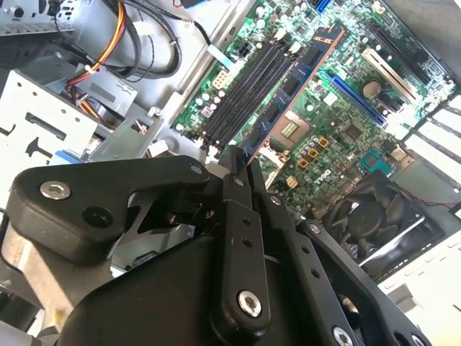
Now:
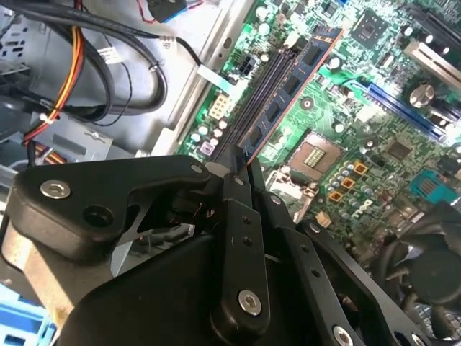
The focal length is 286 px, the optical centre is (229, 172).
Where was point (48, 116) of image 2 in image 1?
[91, 67]
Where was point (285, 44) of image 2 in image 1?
[275, 37]
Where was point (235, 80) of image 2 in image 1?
[235, 60]
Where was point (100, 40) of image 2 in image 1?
[135, 15]
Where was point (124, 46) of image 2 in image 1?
[153, 22]
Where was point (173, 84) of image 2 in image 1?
[185, 57]
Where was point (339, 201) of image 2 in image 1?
[305, 168]
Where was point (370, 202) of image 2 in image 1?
[329, 172]
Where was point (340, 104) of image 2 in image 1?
[312, 89]
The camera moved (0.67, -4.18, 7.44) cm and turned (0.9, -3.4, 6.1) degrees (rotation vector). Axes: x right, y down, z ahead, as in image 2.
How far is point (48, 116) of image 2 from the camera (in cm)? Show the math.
Same point in image 1: (91, 67)
Lens distortion: small
Without the rotation = (91, 67) rotated by (-0.9, 3.4, -6.1) degrees = (102, 89)
Shift in x = 102 - 48 = 54 px
Pixels from centre = 102 - 229 = -127 px
Depth = (focal length * move right - pixels from centre * move ahead) / shift = (286 * 0.67 - (-127) * 7.44) / 54 = (191.62 - (-944.88)) / 54 = 1136.5 / 54 = 21.0 cm
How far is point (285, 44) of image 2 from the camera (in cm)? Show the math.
Same point in image 1: (275, 37)
Lens distortion: small
Without the rotation = (275, 37) rotated by (-0.9, 3.4, -6.1) degrees = (278, 36)
Shift in y = 36 - 44 = -8 px, too small to triangulate
Depth by eye ~ 21.6 cm
